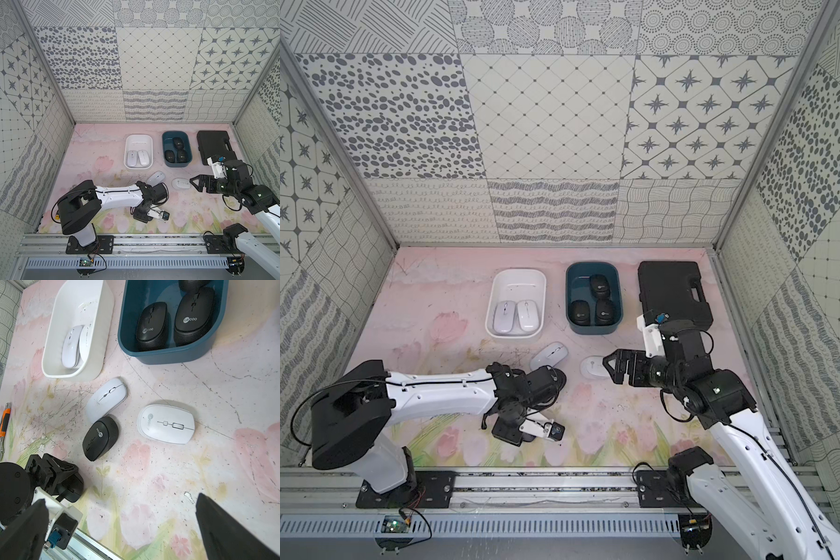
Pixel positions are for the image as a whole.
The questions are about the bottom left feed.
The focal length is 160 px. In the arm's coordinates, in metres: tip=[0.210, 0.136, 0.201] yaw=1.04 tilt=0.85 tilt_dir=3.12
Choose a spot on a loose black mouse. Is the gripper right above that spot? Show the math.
Loose black mouse: at (100, 437)
Spot straight below the gripper: (178, 477)
Gap right in the picture ≈ -0.137 m
Gap up in the picture ≈ 0.066 m
Picture right, in the arm's axes = (cos(yaw), sin(yaw)) = (cos(1.04), sin(1.04)) = (0.506, 0.862)
Picture up, in the arm's axes = (-sin(yaw), cos(yaw)) = (-0.862, 0.506)
Move = gap right × picture right + gap up × picture up = -0.137 × (0.506, 0.862) + 0.066 × (-0.862, 0.506) = (-0.126, -0.085) m
Goal = tip + move = (0.210, 0.136) + (-0.126, -0.085) = (0.084, 0.051) m
Length of the move = √((-0.126)² + (-0.085)²) = 0.152 m
Lined up (within 0.02 m)? 0.152 ≥ 0.02, so no
